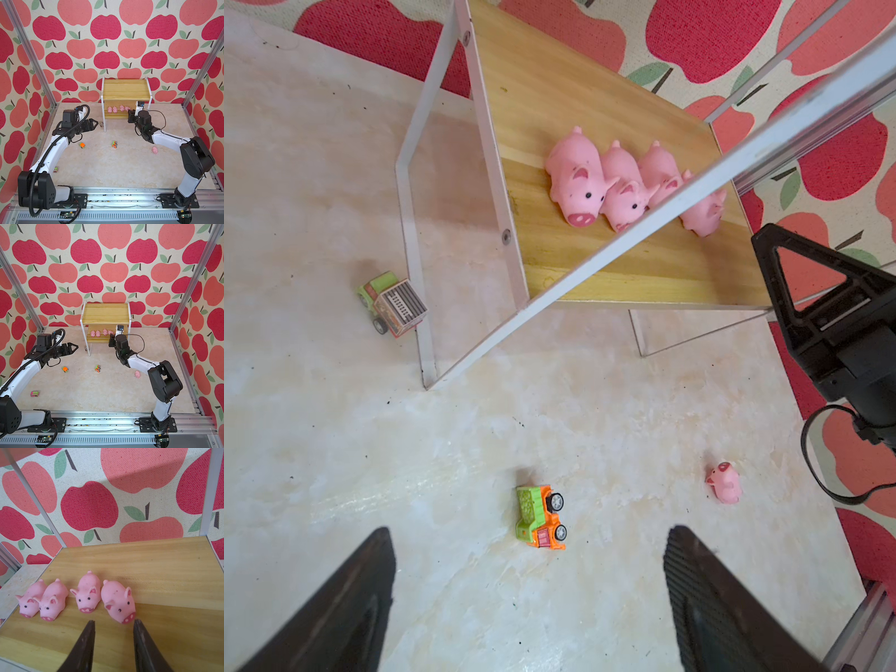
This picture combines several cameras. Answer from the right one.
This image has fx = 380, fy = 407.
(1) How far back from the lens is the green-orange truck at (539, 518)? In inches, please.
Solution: 11.9
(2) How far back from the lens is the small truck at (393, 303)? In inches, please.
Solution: 10.6
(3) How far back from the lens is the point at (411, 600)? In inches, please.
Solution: 10.0
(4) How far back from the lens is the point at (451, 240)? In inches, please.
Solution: 14.1
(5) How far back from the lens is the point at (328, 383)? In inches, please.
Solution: 10.2
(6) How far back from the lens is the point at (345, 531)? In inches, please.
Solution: 9.5
